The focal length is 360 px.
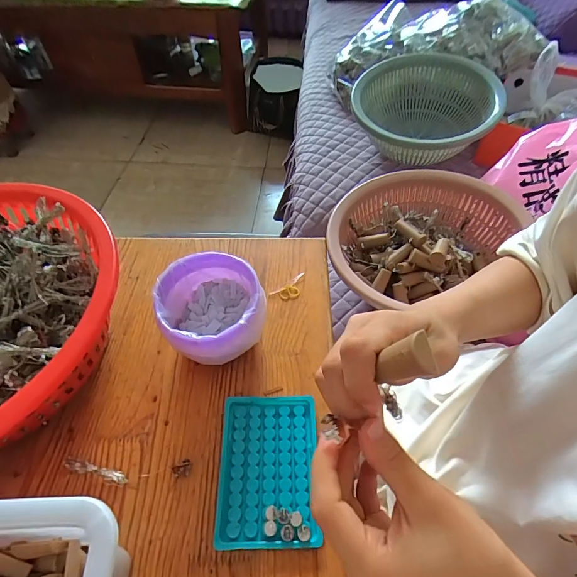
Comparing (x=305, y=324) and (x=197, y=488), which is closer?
(x=197, y=488)

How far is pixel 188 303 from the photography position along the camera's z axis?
42.0 cm

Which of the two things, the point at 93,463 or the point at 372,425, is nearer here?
the point at 372,425

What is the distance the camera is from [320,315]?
1.489 ft

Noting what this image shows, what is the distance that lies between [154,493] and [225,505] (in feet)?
0.23

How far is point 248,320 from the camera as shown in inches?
13.81

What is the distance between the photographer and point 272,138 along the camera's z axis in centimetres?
163.8

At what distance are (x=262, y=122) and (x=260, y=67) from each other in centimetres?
24.8

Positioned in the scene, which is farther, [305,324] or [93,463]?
[305,324]

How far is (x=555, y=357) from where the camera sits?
246mm

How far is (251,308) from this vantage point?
357 mm

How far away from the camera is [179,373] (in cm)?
40.9

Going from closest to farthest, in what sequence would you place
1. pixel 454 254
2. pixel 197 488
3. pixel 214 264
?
pixel 197 488
pixel 214 264
pixel 454 254

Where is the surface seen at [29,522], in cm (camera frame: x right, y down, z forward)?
(-17.4, 15.7, 23.9)

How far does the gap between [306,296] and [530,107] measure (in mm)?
664

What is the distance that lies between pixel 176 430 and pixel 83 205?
0.27 metres

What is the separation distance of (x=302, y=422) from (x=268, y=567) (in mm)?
124

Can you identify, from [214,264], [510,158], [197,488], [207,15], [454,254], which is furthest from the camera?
[207,15]

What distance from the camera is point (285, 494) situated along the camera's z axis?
1.095 feet

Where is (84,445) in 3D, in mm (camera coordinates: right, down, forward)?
(-207, 160, 361)

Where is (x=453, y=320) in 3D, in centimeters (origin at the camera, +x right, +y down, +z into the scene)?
(11.9, 2.3, 25.7)

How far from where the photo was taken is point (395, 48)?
30.97 inches

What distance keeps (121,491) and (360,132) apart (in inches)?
31.72
